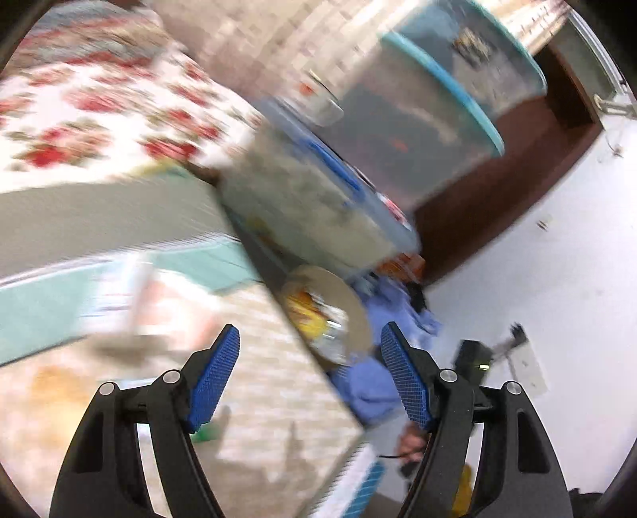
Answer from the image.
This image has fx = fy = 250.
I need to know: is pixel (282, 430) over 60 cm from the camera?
No.
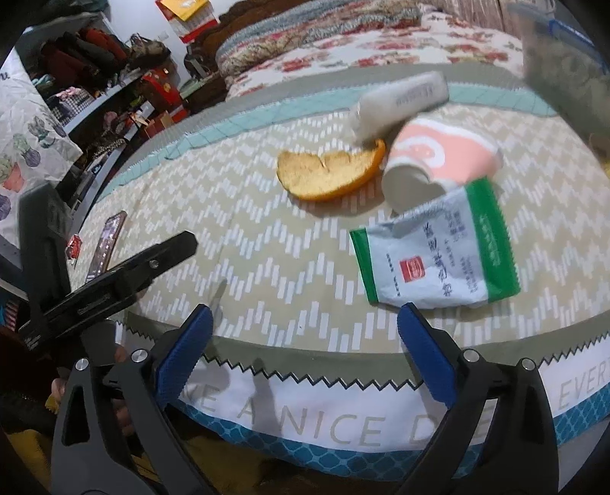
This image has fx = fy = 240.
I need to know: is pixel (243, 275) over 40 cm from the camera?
No.
